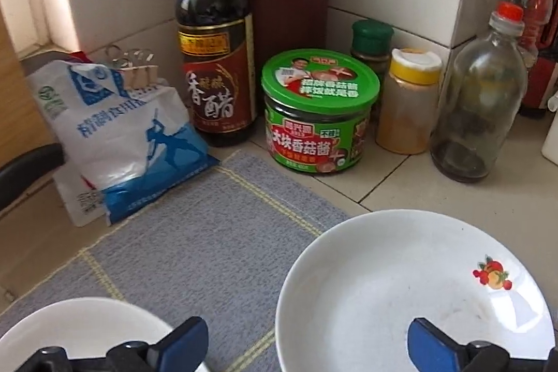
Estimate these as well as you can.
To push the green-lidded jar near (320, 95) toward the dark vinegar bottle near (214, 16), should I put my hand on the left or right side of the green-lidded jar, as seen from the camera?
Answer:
right
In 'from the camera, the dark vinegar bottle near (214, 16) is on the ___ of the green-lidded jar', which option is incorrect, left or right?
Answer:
right
